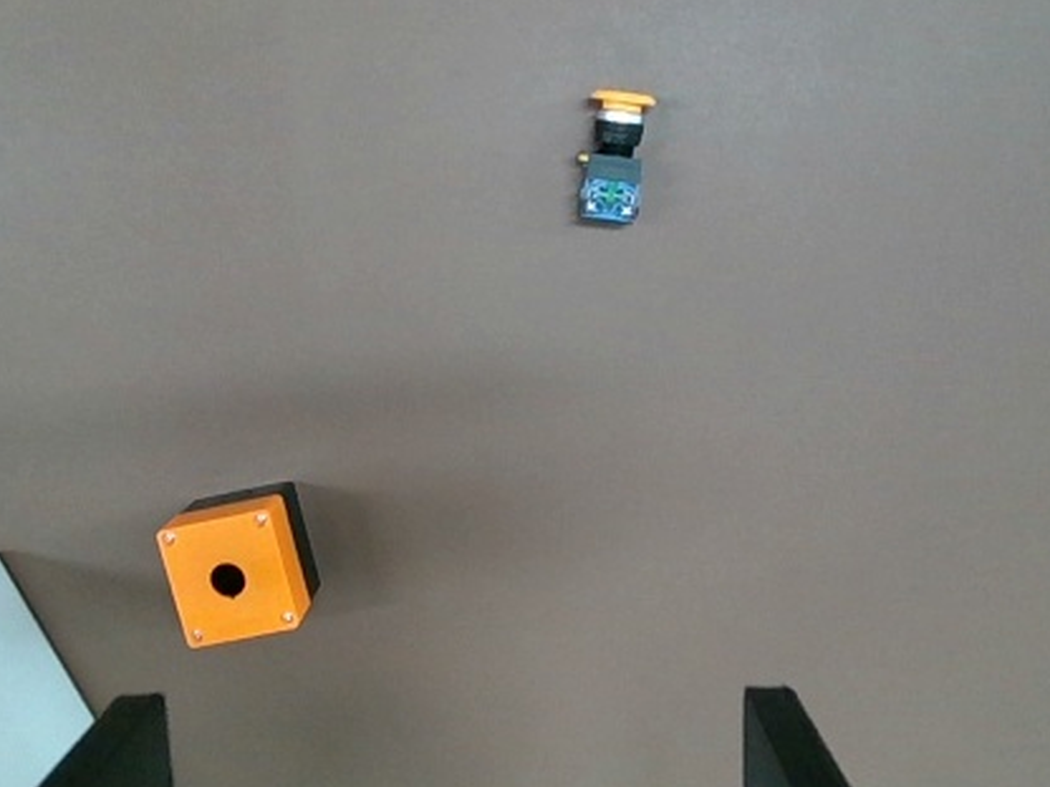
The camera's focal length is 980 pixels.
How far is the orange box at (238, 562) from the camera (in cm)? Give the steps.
Physical size ≈ 9.1 cm
Endpoints: (220, 494), (258, 633)
Size in pixels = √((258 − 220)² + (633 − 494)²) = 144 px
Depth = focal length × physical size / size in pixels = 980 × 9.1 / 144 = 61.9 cm
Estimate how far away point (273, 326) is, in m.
0.631
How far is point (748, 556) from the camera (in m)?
0.649
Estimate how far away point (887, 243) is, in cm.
61.3
